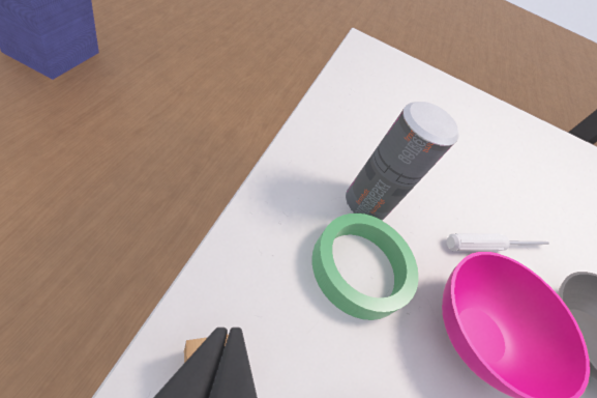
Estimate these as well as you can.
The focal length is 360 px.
[request] With depth held fixed, what translation aligns the gripper with the can? Answer in a sentence.
[reply] To face the can head-on, the hand should translate 13.2 centimeters to the right and 6.8 centimeters up.
[request] How far apart are the jaw tips and the roll of tape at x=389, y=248? Answer in a sentence.
[reply] Right now, the roll of tape is 25.4 centimeters from the gripper tips.
[request] I want to know the distance between the gripper fingertips and the screwdriver. Answer in a sentence.
[reply] Distance from the claw tips to the screwdriver is estimated at 34.9 centimeters.
[request] how much sideways and how much vertical for the gripper to target the surface at x=274, y=341
Answer in a sentence.
[reply] You point straight at the surface at x=274, y=341 after moving 1.9 centimeters to the right and 8.0 centimeters down.
[request] What is the depth gap between the gripper fingertips and the can, along the approach direction only? Answer in a sentence.
[reply] For the fingertips to be even with the can, the arm must advance 17.3 centimeters.
